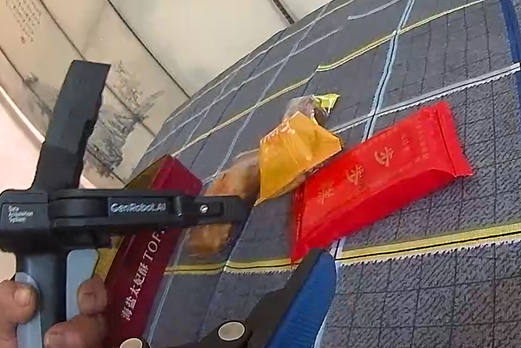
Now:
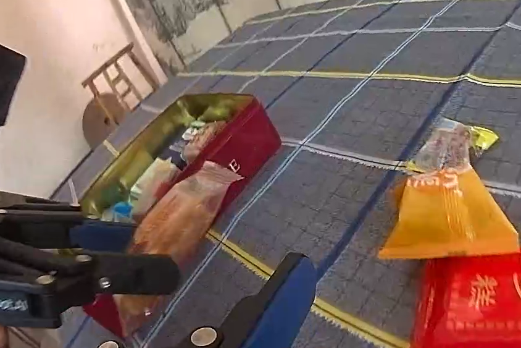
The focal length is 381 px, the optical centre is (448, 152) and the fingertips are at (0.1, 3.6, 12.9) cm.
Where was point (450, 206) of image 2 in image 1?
[289, 143]
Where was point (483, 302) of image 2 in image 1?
[326, 198]
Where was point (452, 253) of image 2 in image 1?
[301, 177]
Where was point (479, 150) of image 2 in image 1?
[326, 110]
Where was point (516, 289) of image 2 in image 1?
[347, 178]
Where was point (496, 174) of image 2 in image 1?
[339, 120]
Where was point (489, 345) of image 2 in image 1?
[336, 225]
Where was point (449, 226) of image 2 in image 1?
[292, 158]
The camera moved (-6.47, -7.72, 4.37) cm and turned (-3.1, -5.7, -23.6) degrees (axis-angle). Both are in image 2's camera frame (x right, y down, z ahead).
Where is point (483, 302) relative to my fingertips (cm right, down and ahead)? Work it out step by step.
In image 1: (326, 198)
Lens distortion: small
Without the rotation = (326, 198) rotated by (3.1, 5.7, 23.6) degrees = (362, 133)
Shift in y = 133 - 302 = -169 px
Pixels from centre = 133 - 152 = -19 px
Depth = (focal length × move down - pixels from centre × move ahead) / shift = (381 × (-7.72) - (-19) × 4.37) / (-169) = (-2941.32 - (-83.03)) / (-169) = -2858.29 / (-169) = 16.9 cm
Right of the camera ≈ 1.6 cm
Down from the camera ≈ 7.0 cm
Offset = (right, down, depth) - fingertips = (1.6, 7.0, 16.9) - (0.1, 3.6, 12.9) = (1.5, 3.4, 4.0) cm
Between the fingers? no
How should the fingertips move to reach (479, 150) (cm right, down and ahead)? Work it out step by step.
In image 1: (326, 110)
Lens distortion: small
Without the rotation = (326, 110) rotated by (3.1, 5.7, 23.6) degrees = (395, 53)
Shift in y = 53 - 150 = -97 px
Pixels from centre = 53 - 152 = -99 px
Depth = (focal length × move down - pixels from centre × move ahead) / shift = (381 × (-7.72) - (-99) × 4.37) / (-97) = (-2941.32 - (-432.63)) / (-97) = -2508.69 / (-97) = 25.9 cm
Right of the camera = (x - centre x) × depth / focal length = (479 - 448) × 25.9 / 381 = 2.1 cm
Down from the camera = (y - centre y) × depth / focal length = (150 - 152) × 25.9 / 381 = -0.1 cm
Offset = (right, down, depth) - fingertips = (2.1, -0.1, 25.9) - (0.1, 3.6, 12.9) = (2.0, -3.7, 13.0) cm
Between the fingers? no
